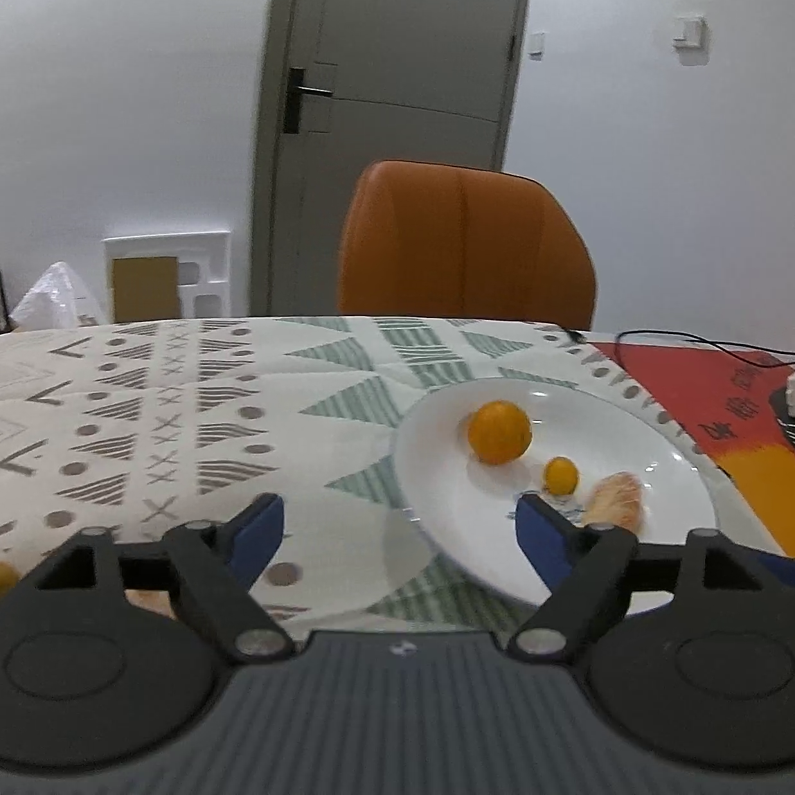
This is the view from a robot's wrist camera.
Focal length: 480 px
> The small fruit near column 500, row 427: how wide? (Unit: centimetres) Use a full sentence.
Edge to edge, the small fruit near column 500, row 427 spans 4.1 cm.
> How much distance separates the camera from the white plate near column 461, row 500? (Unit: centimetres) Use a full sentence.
The z-distance from the camera to the white plate near column 461, row 500 is 27.9 cm.
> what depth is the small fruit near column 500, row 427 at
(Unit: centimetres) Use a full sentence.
The small fruit near column 500, row 427 lies at roughly 29.4 cm from the camera.
